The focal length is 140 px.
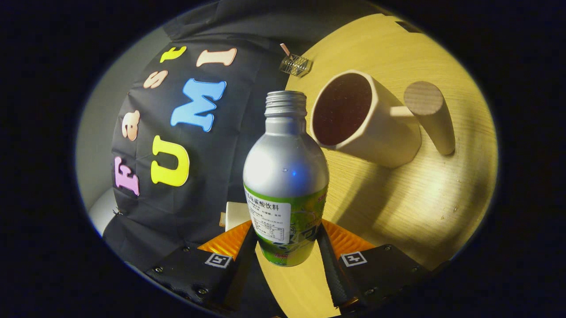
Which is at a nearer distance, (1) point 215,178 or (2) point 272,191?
(2) point 272,191

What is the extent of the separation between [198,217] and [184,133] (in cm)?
56.3

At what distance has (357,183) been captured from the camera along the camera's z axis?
0.232 meters

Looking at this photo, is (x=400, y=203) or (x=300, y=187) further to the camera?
(x=400, y=203)

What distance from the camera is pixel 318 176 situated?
8.8cm

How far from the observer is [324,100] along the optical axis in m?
0.149

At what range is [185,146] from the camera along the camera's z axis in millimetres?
621

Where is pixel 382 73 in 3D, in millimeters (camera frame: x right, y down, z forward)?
(193, -213, 186)

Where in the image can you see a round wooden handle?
(431,115)

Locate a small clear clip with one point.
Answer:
(295, 65)

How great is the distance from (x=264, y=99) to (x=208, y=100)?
30.7 centimetres

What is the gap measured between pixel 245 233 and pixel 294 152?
0.315 feet

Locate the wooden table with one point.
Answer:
(424, 207)

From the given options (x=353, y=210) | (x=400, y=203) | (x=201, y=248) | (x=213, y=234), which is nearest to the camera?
(x=201, y=248)

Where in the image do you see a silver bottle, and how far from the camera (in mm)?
(286, 163), 83 mm

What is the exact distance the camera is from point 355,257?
2.64 inches

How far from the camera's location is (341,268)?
6.2 cm

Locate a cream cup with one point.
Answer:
[376,137]

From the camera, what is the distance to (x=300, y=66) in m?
0.455

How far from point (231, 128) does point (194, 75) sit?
0.463 metres

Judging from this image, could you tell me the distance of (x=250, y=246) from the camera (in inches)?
4.27

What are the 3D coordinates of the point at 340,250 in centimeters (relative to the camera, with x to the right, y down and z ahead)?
(3.9, 7.3, 8.4)
